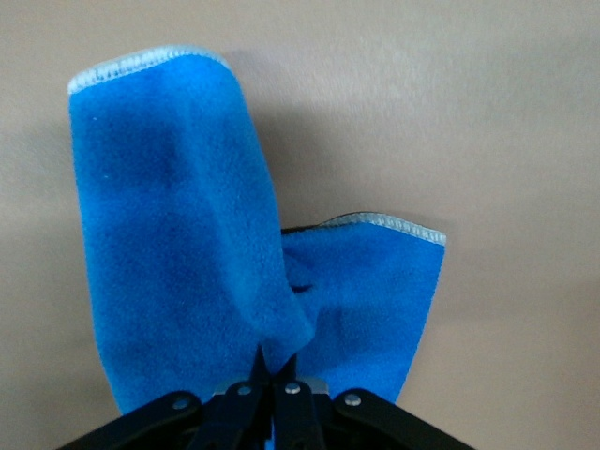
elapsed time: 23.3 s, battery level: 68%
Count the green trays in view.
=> None
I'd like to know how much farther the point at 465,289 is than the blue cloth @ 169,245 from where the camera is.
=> 3.9cm.
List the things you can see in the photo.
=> A blue cloth with light blue stitched edging and a black gripper are in view over a plain beige-grey surface.
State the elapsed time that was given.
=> The elapsed time is 23.3 s.
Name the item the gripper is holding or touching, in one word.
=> Cloth
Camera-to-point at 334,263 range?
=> 16.4cm.
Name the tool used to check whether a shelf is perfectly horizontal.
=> A spirit level
